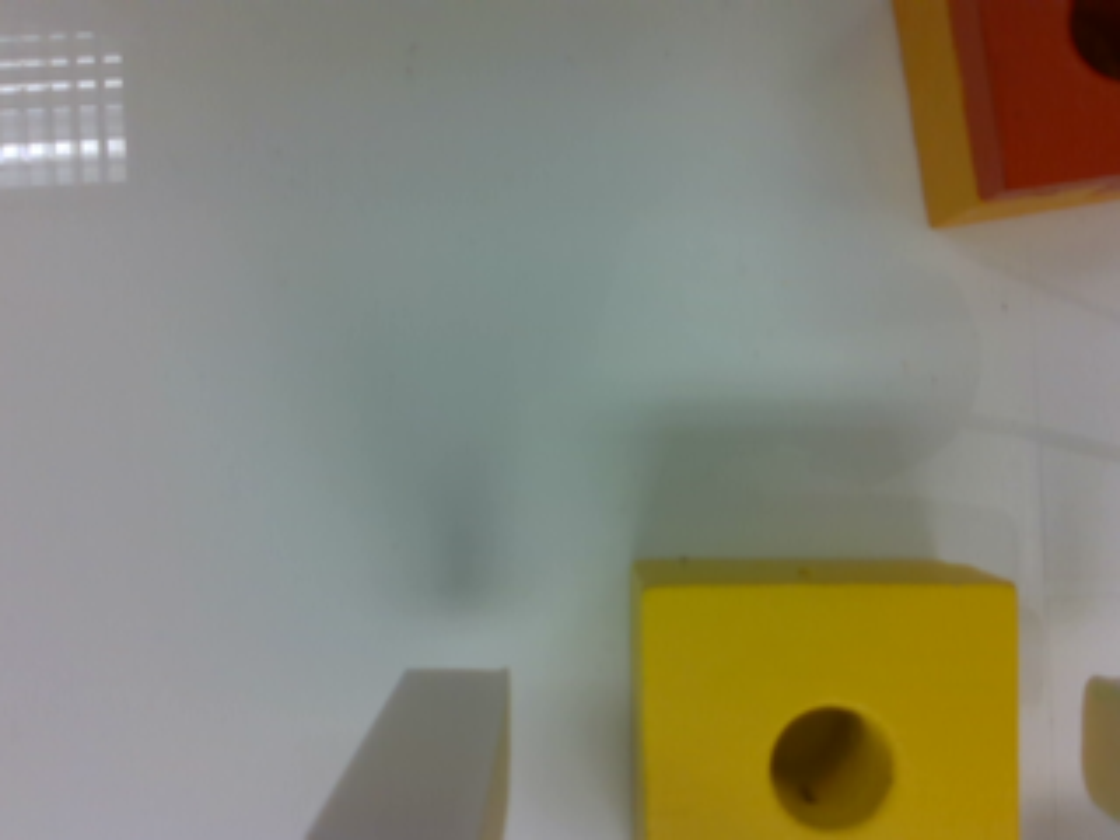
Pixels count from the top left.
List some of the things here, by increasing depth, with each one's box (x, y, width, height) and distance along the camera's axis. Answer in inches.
- red and orange block: [896, 0, 224, 228], 5.6 in
- yellow block: [634, 560, 384, 280], 5.6 in
- yellow block: [892, 0, 224, 228], 6.3 in

